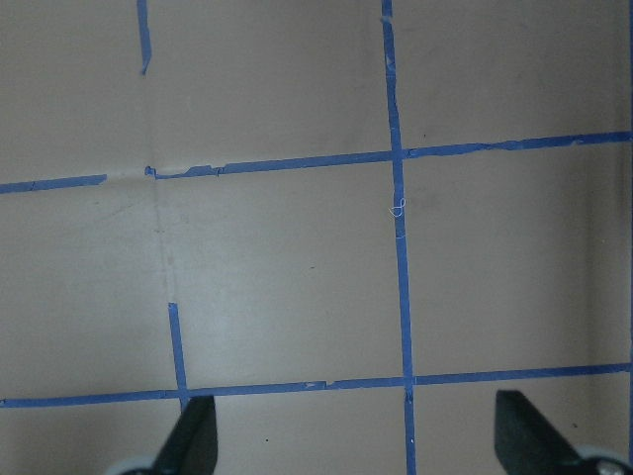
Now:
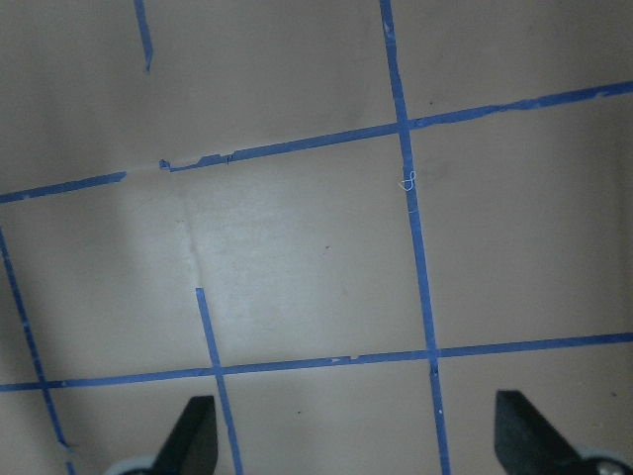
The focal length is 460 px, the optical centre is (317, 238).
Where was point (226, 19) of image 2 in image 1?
[231, 33]
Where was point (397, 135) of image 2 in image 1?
[390, 162]
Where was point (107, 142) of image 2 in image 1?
[89, 142]
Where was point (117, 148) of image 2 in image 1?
[99, 150]
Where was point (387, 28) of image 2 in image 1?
[388, 60]
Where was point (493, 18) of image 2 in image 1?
[485, 63]
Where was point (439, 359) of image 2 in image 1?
[415, 387]
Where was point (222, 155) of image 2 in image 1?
[212, 167]
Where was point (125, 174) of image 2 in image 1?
[105, 177]
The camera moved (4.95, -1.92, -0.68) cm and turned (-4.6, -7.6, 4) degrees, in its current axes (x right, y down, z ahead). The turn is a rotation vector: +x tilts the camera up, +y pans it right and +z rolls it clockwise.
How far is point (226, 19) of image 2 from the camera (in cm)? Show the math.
In image 1: (231, 33)
Lens distortion: small
Without the rotation = (231, 33) rotated by (4.6, 7.6, -4) degrees = (275, -4)
Disparity in x = 275 - 226 = 49 px
Pixels from centre = 275 - 317 = -42 px
Depth = (focal length · move right - pixels from centre · move ahead) / disparity = (460 · 4.95 - (-42) · (-0.68)) / 49 = (2277 - 28.56) / 49 = 2248.44 / 49 = 45.9 cm
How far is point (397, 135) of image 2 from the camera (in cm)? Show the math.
In image 1: (390, 162)
Lens distortion: small
Without the rotation = (390, 162) rotated by (4.6, 7.6, -4) degrees = (449, 113)
Disparity in x = 449 - 397 = 52 px
Pixels from centre = 449 - 317 = 132 px
Depth = (focal length · move right - pixels from centre · move ahead) / disparity = (460 · 4.95 - 132 · (-0.68)) / 52 = (2277 - (-89.76)) / 52 = 2366.76 / 52 = 45.5 cm
